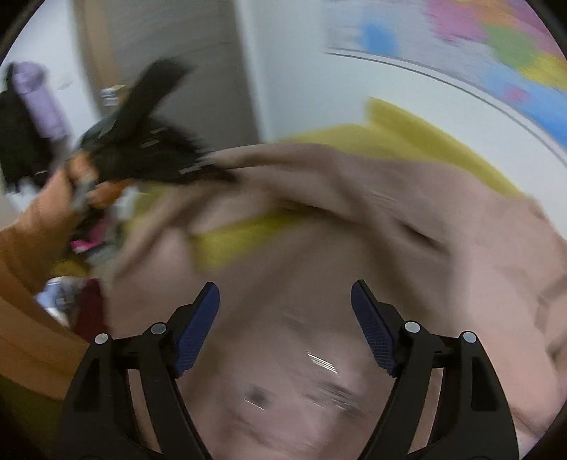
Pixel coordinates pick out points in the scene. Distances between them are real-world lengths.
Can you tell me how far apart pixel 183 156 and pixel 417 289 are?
0.255m

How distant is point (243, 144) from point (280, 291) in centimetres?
134.3

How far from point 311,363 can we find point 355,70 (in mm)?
656

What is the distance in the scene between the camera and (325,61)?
1.813 feet

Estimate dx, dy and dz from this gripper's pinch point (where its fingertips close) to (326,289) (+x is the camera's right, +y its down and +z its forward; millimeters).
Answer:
(36, 15, 53)

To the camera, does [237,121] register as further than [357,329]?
Yes

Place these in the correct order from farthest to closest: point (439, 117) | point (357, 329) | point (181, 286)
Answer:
1. point (439, 117)
2. point (181, 286)
3. point (357, 329)

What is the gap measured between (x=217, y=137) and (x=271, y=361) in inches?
52.72

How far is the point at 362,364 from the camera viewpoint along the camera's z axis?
13.1 centimetres

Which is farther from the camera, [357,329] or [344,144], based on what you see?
[344,144]

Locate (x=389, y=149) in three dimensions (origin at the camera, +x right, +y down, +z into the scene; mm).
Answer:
(187, -143, 336)

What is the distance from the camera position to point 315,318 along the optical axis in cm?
16.5

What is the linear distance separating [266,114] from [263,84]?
21.1 centimetres

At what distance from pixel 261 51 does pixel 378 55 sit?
903mm

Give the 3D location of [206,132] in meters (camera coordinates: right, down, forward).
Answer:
(-0.465, -0.588, 1.169)

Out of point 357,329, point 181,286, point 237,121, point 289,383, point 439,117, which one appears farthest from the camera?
point 237,121

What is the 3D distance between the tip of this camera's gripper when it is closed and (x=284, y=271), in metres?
0.067

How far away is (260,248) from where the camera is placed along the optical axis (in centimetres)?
21.7

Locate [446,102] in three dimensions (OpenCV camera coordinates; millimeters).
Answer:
(311, -245, 274)

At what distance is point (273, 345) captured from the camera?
0.501 feet

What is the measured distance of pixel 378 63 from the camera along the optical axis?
377 mm

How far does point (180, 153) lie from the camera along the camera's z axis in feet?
0.624

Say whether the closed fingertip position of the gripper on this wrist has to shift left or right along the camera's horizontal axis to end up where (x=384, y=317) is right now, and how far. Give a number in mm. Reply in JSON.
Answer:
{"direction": "right", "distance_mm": 41}

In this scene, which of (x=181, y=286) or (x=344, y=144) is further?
(x=344, y=144)

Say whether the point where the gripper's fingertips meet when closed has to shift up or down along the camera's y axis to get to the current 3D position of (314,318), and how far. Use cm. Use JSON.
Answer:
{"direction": "down", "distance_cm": 3.5}

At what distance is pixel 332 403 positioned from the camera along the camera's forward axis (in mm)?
113

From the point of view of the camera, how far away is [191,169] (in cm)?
19.9
